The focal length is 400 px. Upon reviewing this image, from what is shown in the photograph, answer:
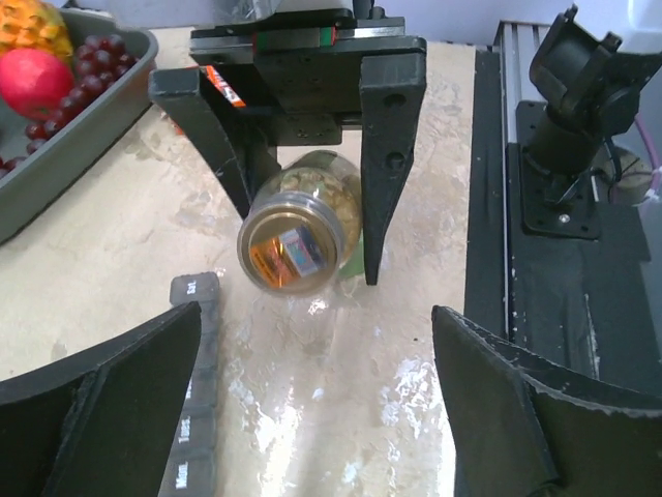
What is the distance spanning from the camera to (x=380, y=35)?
0.139 metres

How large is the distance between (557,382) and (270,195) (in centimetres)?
11.9

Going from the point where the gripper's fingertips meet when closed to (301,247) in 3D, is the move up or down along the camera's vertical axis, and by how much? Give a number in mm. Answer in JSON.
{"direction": "up", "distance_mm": 26}

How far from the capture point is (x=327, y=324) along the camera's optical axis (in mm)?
345

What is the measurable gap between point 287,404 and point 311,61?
250mm

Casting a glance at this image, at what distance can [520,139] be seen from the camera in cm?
45.0

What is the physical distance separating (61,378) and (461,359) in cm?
9.7

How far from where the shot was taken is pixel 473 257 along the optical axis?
38.0cm

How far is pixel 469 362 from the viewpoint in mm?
108

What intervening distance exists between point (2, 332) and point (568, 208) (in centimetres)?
53.2

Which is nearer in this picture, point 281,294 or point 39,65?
point 281,294

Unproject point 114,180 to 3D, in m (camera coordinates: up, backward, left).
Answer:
(0.079, -0.445, 0.248)

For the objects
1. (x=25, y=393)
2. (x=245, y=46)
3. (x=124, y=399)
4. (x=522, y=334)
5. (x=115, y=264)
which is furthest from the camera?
(x=115, y=264)

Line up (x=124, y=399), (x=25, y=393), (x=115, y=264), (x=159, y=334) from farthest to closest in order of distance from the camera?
(x=115, y=264) > (x=159, y=334) > (x=124, y=399) > (x=25, y=393)

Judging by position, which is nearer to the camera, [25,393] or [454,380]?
[25,393]

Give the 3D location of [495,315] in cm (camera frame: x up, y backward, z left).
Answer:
(-5.5, -34.7, -13.7)

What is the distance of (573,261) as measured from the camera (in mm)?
367

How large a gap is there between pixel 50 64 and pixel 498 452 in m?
0.581

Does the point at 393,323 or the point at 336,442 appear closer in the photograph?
the point at 336,442

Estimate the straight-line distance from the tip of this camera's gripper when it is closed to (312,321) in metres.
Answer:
0.202

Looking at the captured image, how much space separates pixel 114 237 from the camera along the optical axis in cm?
40.1

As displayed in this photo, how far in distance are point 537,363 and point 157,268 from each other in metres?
0.359

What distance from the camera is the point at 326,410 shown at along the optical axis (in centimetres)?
30.6

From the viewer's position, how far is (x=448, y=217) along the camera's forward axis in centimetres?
40.6

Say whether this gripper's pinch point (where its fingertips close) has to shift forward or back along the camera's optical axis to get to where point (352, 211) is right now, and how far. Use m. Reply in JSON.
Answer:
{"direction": "forward", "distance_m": 0.027}

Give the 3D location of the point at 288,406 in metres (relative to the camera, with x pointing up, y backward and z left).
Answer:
(-0.118, -0.308, 0.038)

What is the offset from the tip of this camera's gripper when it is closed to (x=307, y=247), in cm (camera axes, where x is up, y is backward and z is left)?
(2.6, 0.0, 0.3)
